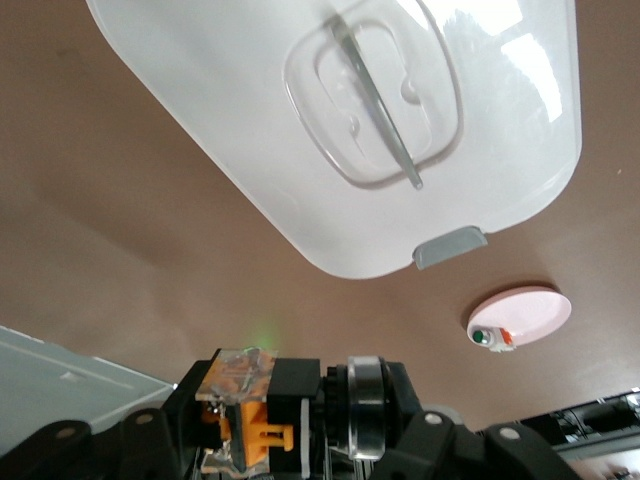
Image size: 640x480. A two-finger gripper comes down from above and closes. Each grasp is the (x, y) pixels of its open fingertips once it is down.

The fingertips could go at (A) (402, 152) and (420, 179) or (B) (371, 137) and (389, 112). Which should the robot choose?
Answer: A

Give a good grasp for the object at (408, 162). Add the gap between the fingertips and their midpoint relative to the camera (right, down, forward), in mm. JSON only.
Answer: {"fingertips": [[399, 176], [417, 154]], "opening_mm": 21, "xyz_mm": [60, -56, 275]}

